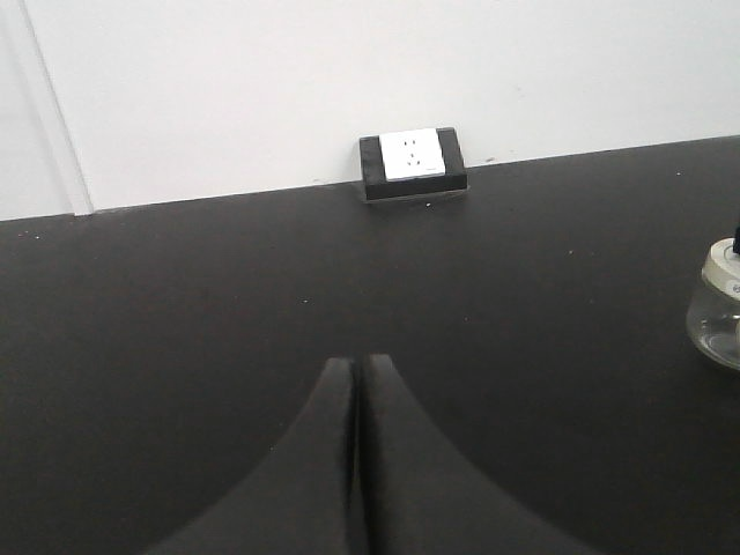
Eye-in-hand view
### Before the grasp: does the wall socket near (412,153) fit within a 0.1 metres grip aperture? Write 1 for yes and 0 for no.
1

